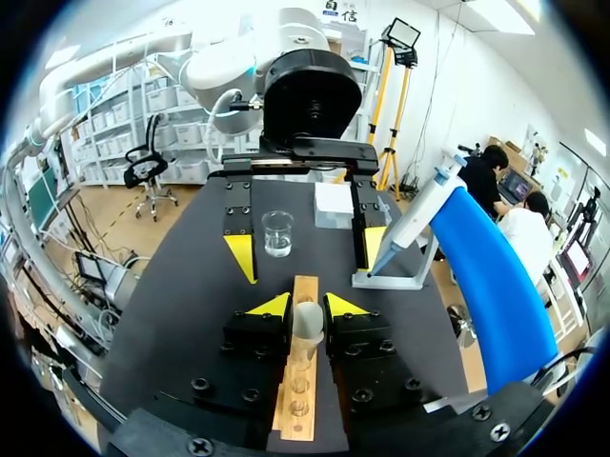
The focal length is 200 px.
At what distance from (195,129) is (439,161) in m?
2.957

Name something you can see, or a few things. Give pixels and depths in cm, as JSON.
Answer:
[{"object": "pipette", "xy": [412, 222], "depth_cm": 23.5}]

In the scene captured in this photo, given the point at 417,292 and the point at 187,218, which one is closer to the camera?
the point at 417,292

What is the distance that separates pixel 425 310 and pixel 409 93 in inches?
92.13

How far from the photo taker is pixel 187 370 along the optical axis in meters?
0.213

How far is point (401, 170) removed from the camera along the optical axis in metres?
2.358

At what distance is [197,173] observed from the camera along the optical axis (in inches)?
72.67

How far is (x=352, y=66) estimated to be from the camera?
125.3 centimetres

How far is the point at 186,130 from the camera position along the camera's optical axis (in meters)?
1.562

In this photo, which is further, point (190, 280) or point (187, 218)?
point (187, 218)

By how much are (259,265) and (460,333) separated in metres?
1.515

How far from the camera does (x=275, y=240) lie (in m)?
0.404

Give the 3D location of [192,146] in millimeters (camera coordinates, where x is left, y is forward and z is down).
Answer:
(1181, 1683, -771)

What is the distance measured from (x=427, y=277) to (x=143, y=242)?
195.5 centimetres

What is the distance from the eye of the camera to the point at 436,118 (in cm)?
189.0

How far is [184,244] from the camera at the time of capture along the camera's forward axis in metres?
0.429

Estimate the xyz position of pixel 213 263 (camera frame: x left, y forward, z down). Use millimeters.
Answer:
(210, 400, 90)
